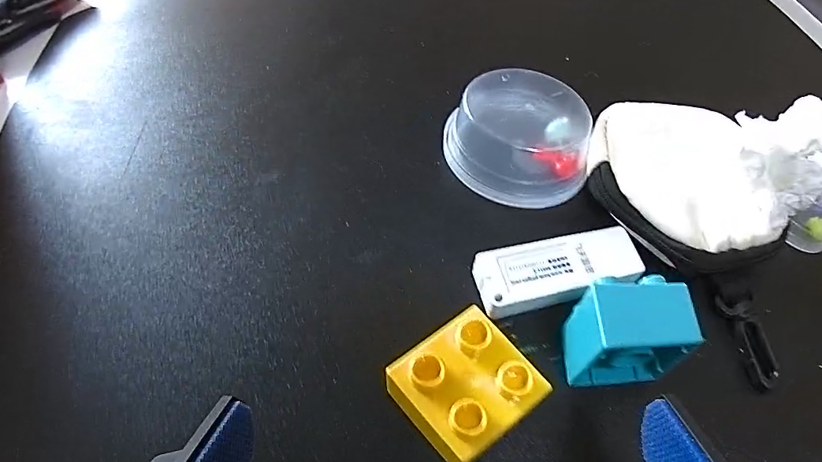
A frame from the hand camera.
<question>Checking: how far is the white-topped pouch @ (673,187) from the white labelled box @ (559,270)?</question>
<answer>The distance from the white-topped pouch to the white labelled box is 5.8 cm.</answer>
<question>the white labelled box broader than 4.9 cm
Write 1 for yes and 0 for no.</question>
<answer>0</answer>
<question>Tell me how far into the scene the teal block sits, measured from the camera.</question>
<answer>The teal block appears at a camera distance of 11.8 cm.</answer>
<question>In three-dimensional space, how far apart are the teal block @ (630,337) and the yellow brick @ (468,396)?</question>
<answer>The real-world distance between the teal block and the yellow brick is approximately 4.4 cm.</answer>
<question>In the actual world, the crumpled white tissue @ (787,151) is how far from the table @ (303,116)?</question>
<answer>Measured point to point, the crumpled white tissue and the table are 19.3 cm apart.</answer>
